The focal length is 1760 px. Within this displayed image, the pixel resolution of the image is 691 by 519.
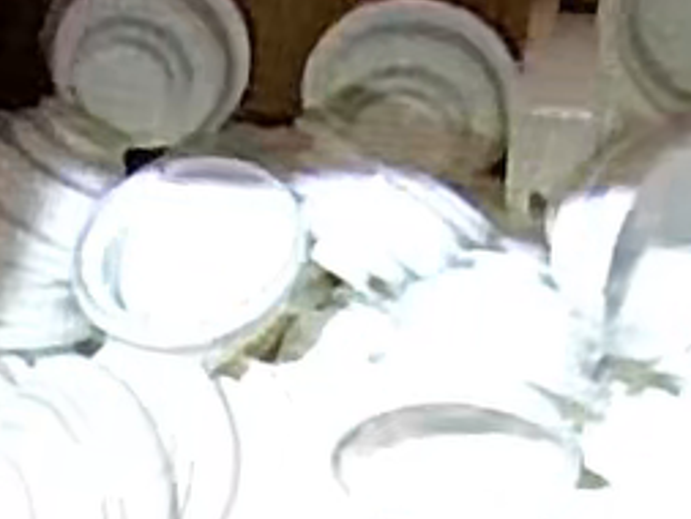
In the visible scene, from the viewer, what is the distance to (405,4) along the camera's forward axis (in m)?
0.664

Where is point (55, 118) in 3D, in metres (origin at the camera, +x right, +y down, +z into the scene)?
(-0.109, -0.053, 0.662)

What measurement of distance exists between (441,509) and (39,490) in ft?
0.465

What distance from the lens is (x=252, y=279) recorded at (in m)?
0.620

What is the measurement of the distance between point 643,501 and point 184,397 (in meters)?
0.159

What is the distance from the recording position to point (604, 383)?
635 millimetres

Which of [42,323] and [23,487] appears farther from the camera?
[42,323]

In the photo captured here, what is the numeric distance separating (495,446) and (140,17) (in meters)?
0.212

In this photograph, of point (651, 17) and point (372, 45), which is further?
point (372, 45)

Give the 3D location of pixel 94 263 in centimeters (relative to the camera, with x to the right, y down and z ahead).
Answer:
(-9.0, 0.2, 62.8)

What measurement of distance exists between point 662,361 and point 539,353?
0.179ft

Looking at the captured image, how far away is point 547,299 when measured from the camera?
1.957ft

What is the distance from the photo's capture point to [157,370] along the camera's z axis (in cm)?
62.5

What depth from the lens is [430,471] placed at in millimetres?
621

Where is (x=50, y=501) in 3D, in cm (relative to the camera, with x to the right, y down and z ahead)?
(-9.7, 8.0, 57.5)

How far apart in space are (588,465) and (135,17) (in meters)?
0.240

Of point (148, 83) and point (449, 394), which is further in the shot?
point (148, 83)

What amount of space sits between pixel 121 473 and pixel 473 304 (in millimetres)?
131

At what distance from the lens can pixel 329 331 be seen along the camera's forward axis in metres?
0.660

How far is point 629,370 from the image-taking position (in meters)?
0.630

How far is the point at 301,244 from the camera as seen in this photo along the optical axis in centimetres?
61.5
